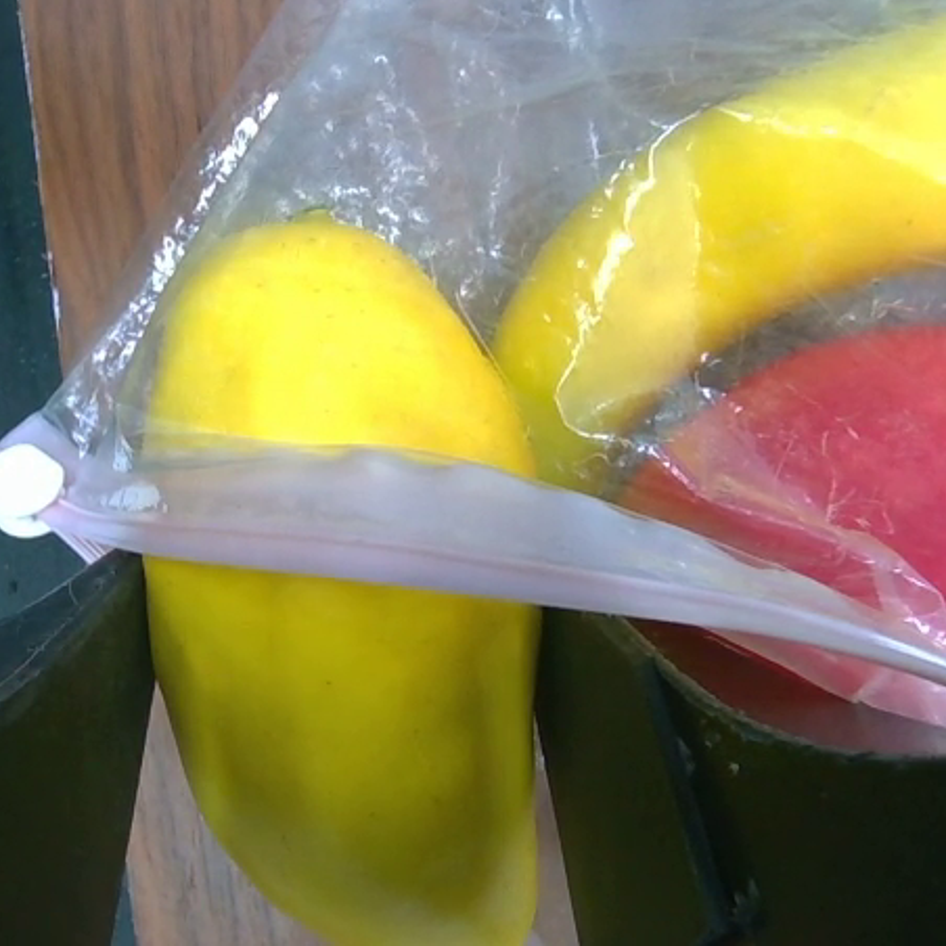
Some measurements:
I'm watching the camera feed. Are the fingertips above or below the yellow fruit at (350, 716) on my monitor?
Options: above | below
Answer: above
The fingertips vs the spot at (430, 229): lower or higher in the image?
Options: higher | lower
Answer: lower
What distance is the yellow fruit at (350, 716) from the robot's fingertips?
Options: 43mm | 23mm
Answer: 43mm
